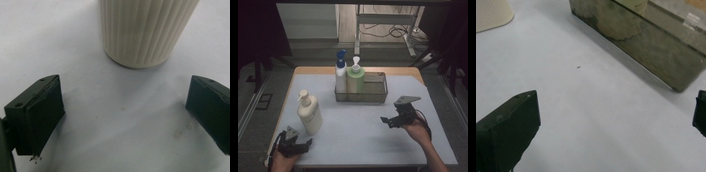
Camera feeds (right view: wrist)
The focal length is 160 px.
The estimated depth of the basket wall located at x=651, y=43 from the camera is 19.3 cm.
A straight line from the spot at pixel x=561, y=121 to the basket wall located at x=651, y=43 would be 15.2 cm long.
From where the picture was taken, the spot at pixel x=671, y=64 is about 18.6 cm away.
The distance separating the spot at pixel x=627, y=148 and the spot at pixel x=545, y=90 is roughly 13.6 cm.
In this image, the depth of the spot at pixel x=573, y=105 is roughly 21.3 cm.
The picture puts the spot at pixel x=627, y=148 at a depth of 18.1 cm.
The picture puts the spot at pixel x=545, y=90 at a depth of 22.9 cm.
